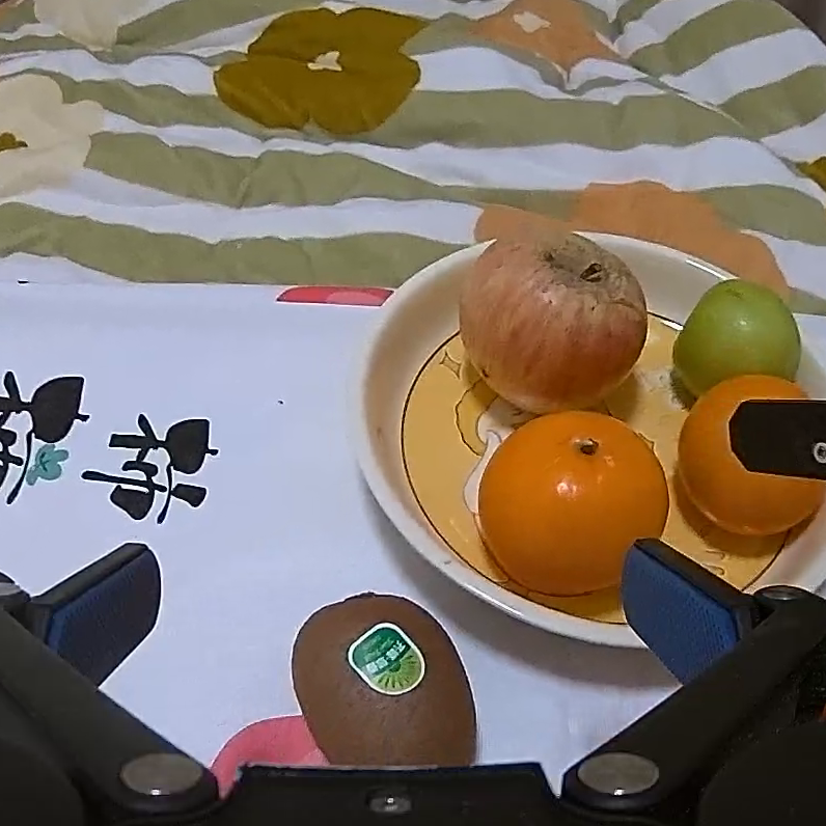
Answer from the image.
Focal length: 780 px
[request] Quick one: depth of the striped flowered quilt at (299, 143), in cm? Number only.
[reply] 80.7
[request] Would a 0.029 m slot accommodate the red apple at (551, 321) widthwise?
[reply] nope
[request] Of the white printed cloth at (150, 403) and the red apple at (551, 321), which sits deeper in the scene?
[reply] white printed cloth
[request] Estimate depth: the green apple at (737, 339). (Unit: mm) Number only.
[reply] 281
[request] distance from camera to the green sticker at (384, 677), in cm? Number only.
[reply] 20.1
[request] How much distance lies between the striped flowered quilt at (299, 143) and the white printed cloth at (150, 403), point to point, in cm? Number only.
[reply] 55.2
